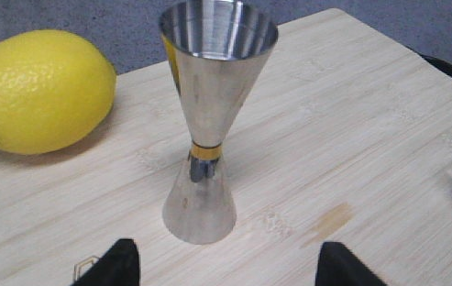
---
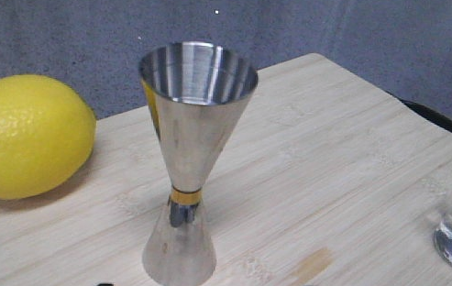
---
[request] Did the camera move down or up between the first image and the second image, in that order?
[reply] up
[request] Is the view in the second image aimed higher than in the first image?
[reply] yes
